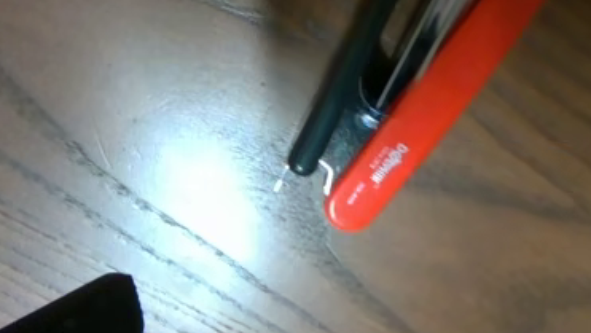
Camera-to-spot at pixel column 137, row 246 range, in centimeters? Roughly is fine. 18 centimetres
The spot at pixel column 101, row 64 and the spot at pixel column 493, row 298: distance, in centimeters? Roughly is fine. 14 centimetres
Give me the range from the camera to the spot at pixel column 493, row 298. In centimeters, please. Roughly is fine. 17 centimetres
What is the true 3D distance from the spot at pixel column 293, row 94 to the spot at pixel column 391, row 16, in centimeters? Roughly is fine. 4 centimetres
I want to know how far the spot at pixel column 126, row 99 is from the camera. In centimeters, please. Roughly is fine. 16 centimetres
